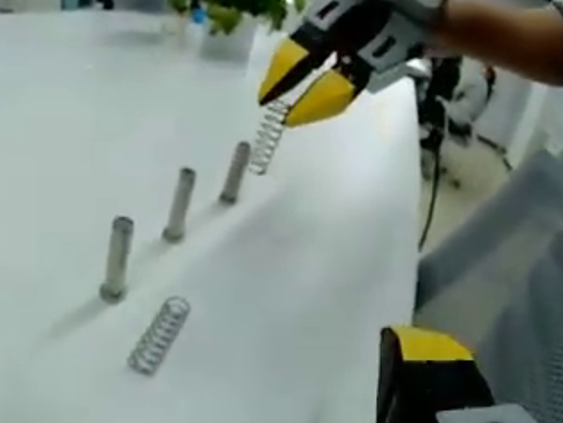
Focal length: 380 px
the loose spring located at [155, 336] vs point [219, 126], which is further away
point [219, 126]

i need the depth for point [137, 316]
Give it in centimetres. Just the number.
21

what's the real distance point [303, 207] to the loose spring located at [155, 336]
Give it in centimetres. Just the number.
22

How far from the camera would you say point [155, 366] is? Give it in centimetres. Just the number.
19

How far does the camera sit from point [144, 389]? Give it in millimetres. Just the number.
173

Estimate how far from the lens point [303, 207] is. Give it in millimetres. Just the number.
384

